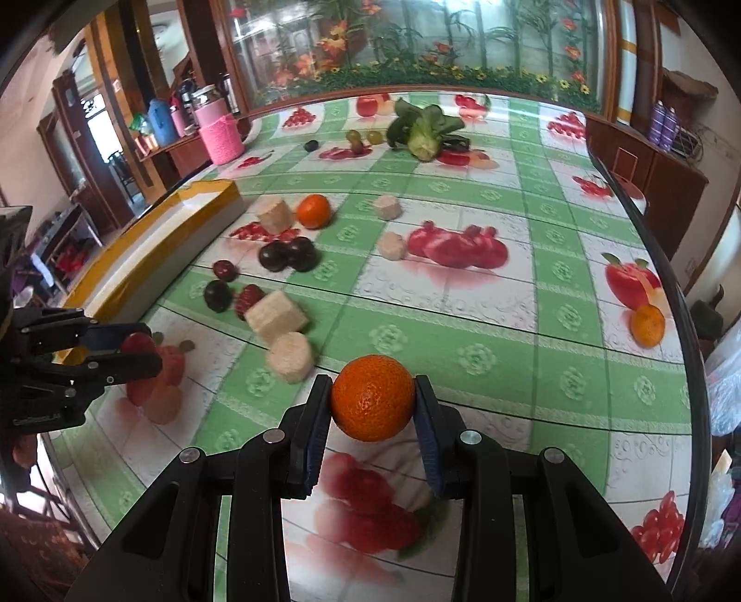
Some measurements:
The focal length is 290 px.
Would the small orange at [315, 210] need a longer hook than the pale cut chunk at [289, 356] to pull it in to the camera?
Yes.

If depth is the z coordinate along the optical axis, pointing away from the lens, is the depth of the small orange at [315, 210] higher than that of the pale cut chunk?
Yes.

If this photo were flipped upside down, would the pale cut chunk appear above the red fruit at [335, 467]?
No.

